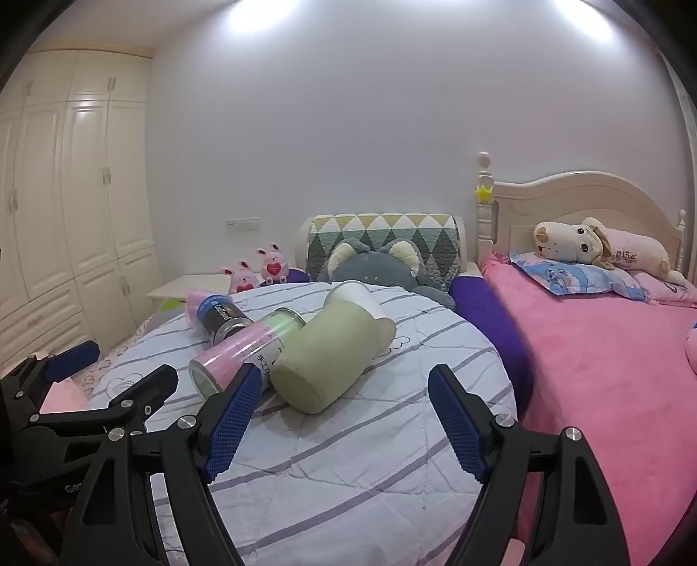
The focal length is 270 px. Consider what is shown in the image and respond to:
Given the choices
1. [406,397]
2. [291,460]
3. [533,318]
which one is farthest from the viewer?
[533,318]

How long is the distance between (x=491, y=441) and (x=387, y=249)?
982 millimetres

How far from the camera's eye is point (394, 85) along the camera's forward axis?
3.129ft

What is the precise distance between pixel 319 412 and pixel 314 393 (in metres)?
0.035

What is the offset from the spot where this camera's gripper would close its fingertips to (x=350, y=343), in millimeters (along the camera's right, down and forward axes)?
(5, 5, 115)

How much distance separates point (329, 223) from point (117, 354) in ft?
4.443

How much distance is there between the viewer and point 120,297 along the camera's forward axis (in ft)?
4.679

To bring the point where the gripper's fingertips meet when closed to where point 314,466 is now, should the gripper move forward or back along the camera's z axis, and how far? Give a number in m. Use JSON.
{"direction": "forward", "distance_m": 0.047}

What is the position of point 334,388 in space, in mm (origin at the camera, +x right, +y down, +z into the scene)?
(-8, 78, 224)

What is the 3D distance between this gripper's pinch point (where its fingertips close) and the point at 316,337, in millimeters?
114

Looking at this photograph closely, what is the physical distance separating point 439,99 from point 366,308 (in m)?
1.180

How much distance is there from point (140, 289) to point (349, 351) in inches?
81.29

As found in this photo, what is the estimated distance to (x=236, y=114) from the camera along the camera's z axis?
119.0cm

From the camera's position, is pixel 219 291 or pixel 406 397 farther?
pixel 219 291

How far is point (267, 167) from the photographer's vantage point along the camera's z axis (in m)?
1.282

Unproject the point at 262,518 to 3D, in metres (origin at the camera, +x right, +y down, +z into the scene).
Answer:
(-0.055, 0.150, 0.131)

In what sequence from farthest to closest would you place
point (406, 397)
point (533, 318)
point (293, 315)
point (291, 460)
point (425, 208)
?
1. point (425, 208)
2. point (533, 318)
3. point (293, 315)
4. point (406, 397)
5. point (291, 460)

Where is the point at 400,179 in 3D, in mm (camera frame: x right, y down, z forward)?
(262, -549, 1144)

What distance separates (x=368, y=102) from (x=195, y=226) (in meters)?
1.306

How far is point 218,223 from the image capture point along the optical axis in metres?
1.500

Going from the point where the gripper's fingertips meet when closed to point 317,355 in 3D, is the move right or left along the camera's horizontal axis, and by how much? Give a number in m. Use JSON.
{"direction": "left", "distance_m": 0.023}

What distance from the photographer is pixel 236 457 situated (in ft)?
0.603

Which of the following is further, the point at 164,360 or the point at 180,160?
the point at 180,160

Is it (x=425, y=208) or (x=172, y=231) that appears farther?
(x=172, y=231)

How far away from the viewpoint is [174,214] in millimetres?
1572

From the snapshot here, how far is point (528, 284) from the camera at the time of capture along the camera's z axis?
824 mm

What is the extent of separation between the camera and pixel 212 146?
1303mm
